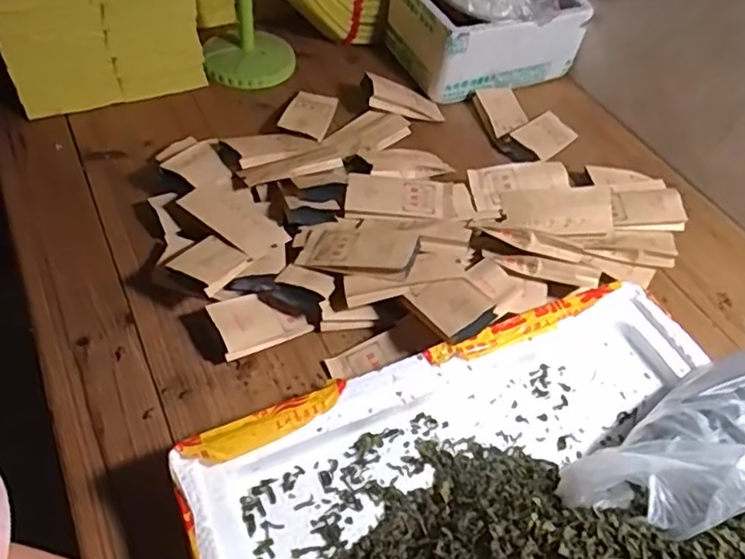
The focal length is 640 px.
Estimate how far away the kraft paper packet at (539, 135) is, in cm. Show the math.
Edge pixels: (509, 134), (577, 136)
Physical span ~ 8.8 cm
Span in pixels = sqrt((577 - 509)**2 + (136 - 134)**2) = 68 px
Depth = focal length * physical span / span in pixels = 640 * 8.8 / 68 = 82.8 cm
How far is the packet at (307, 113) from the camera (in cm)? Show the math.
Edge pixels: (287, 105), (332, 121)
Physical span ~ 5.9 cm
Span in pixels = sqrt((332 - 287)**2 + (121 - 105)**2) = 48 px
Depth = focal length * physical span / span in pixels = 640 * 5.9 / 48 = 78.7 cm
